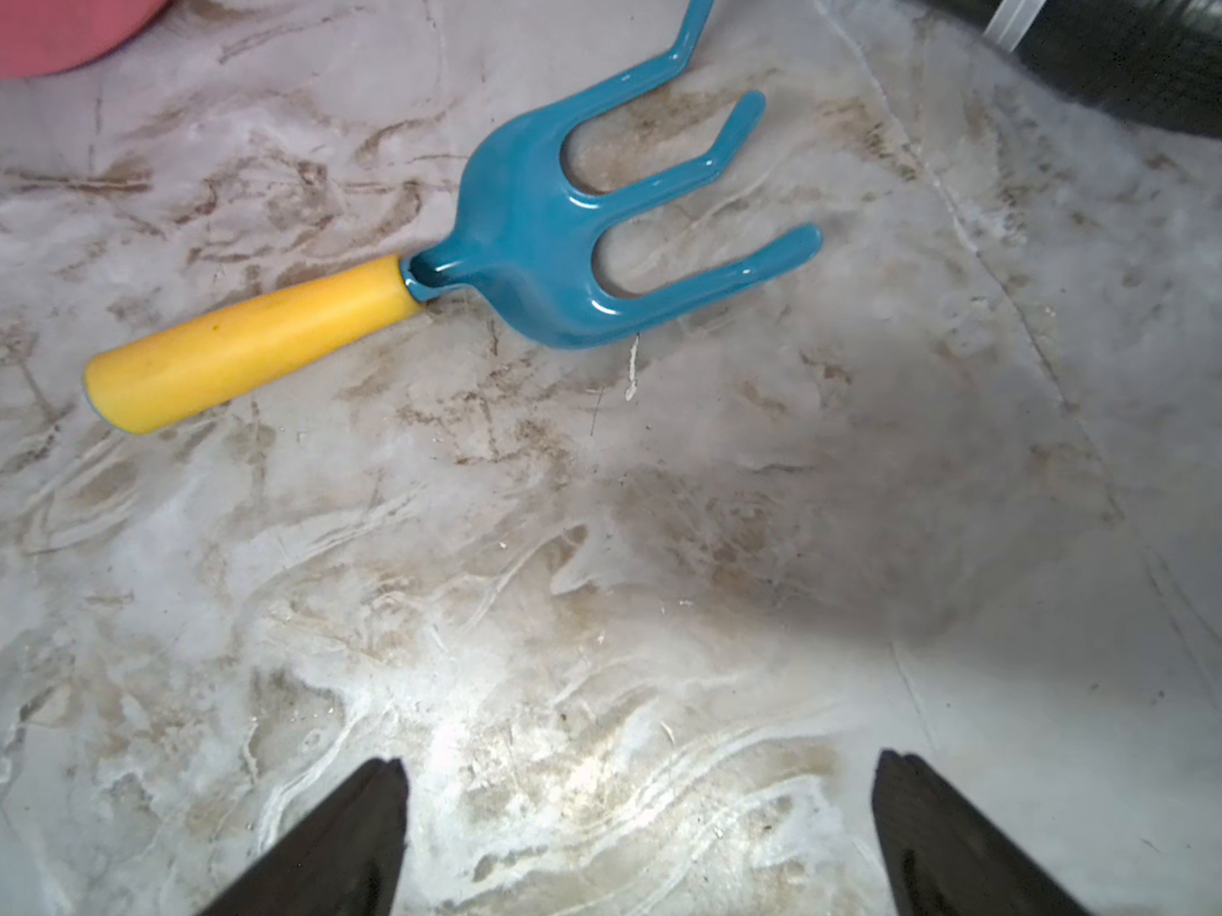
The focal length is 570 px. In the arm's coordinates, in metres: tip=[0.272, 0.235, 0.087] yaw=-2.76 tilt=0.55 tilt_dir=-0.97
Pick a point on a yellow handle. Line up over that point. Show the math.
Yellow handle: pixel (183, 370)
Where the gripper would land: (682, 666)
Gap right in the picture ~ -0.148 m
Gap up in the picture ~ 0.081 m
Picture right, in the arm's axes = (cos(yaw), sin(yaw)) = (cos(-2.76), sin(-2.76)) = (-0.928, -0.372)
Picture up, in the arm's axes = (-sin(yaw), cos(yaw)) = (0.372, -0.928)
Move = gap right * picture right + gap up * picture up = -0.148 * (-0.928, -0.372) + 0.081 * (0.372, -0.928) = (0.167, -0.020) m
New position = tip + move = (0.272, 0.235) + (0.167, -0.020) = (0.439, 0.215) m
Length of the move = sqrt(0.167**2 + (-0.020)**2) = 0.168 m
Lined up before the move (within 0.02 m)? 0.168 >= 0.02, so no
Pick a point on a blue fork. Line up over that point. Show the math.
Blue fork: pixel (531, 227)
Where the gripper would land: (682, 666)
Gap right in the picture ~ -0.043 m
Gap up in the picture ~ 0.121 m
Picture right, in the arm's axes = (cos(yaw), sin(yaw)) = (cos(-2.76), sin(-2.76)) = (-0.928, -0.372)
Picture up, in the arm's axes = (-sin(yaw), cos(yaw)) = (0.372, -0.928)
Move = gap right * picture right + gap up * picture up = -0.043 * (-0.928, -0.372) + 0.121 * (0.372, -0.928) = (0.085, -0.096) m
New position = tip + move = (0.272, 0.235) + (0.085, -0.096) = (0.357, 0.139) m
Length of the move = sqrt(0.085**2 + (-0.096)**2) = 0.128 m
Lined up before the move (within 0.02 m)? 0.128 >= 0.02, so no
